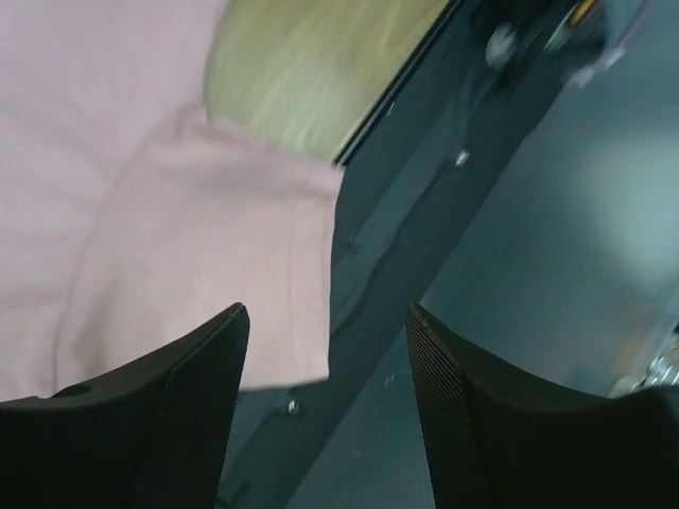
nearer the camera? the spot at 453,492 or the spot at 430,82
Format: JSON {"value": "spot at 453,492"}
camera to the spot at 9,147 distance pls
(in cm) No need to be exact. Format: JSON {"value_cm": 21}
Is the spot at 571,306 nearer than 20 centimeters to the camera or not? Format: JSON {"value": false}
